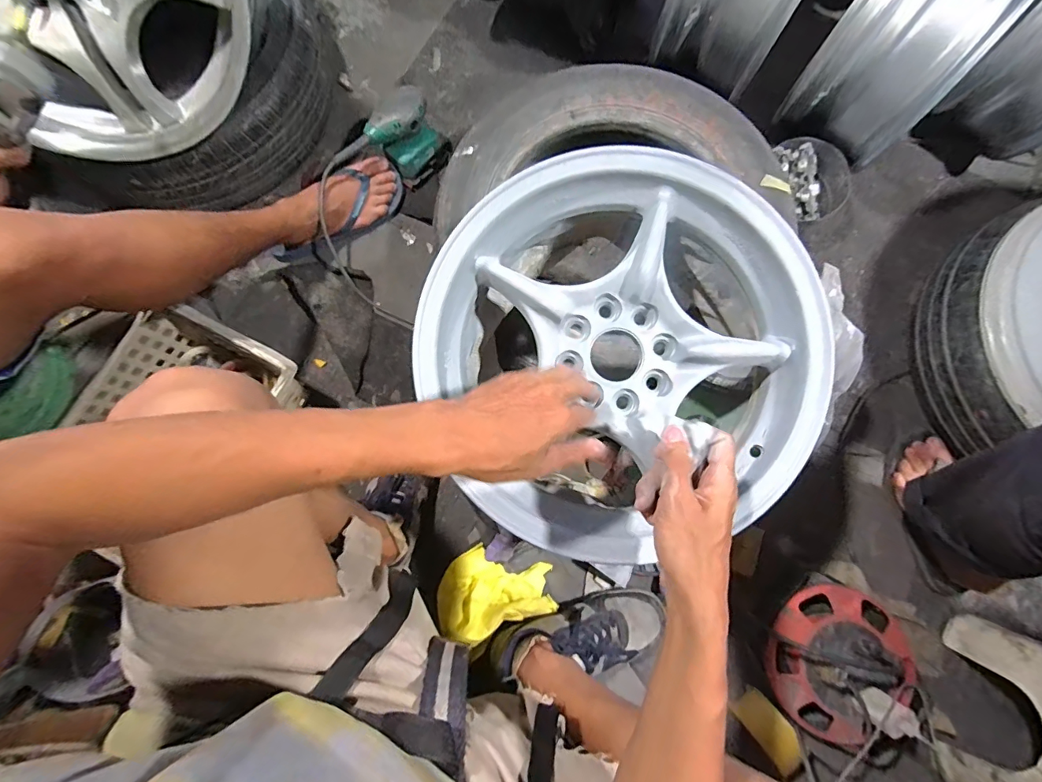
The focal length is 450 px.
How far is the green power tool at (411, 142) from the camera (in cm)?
81.4
